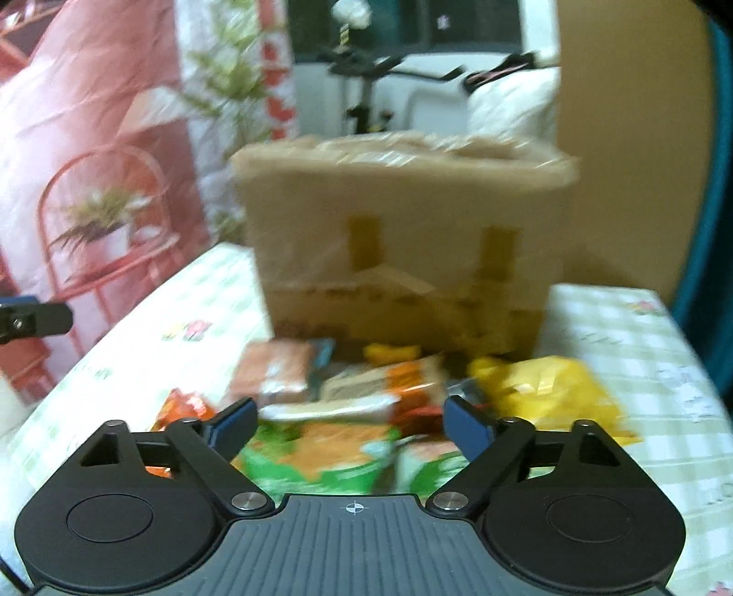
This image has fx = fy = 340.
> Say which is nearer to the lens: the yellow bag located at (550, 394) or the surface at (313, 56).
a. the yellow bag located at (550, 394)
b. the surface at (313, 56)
a
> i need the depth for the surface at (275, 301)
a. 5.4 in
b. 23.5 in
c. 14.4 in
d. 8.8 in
c
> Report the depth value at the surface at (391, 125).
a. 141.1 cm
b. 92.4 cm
a
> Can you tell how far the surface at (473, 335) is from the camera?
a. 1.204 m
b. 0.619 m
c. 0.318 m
c
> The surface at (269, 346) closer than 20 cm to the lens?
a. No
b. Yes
a
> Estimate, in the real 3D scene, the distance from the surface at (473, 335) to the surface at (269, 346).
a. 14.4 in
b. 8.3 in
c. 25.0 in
b
